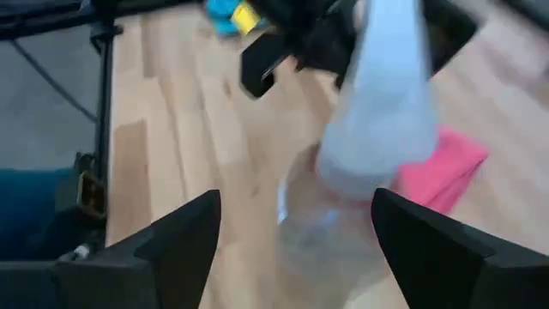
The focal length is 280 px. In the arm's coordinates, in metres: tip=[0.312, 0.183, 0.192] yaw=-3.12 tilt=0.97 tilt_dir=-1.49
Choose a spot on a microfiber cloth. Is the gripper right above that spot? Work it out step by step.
Microfiber cloth: pixel (443, 181)
Spot straight below the gripper: (301, 291)
Gap right in the picture ≈ 0.164 m
Gap up in the picture ≈ 0.106 m
Picture right, in the arm's axes = (cos(yaw), sin(yaw)) = (cos(-3.12), sin(-3.12)) = (-1.000, -0.022)
Picture up, in the arm's axes = (-sin(yaw), cos(yaw)) = (0.022, -1.000)
Move = gap right × picture right + gap up × picture up = 0.164 × (-1.000, -0.022) + 0.106 × (0.022, -1.000) = (-0.162, -0.110) m
Goal = tip + move = (0.312, 0.183) + (-0.162, -0.110) = (0.150, 0.073) m
Distance to move = √((-0.162)² + (-0.110)²) = 0.196 m
Lined up (within 0.02 m)? 0.196 ≥ 0.02, so no
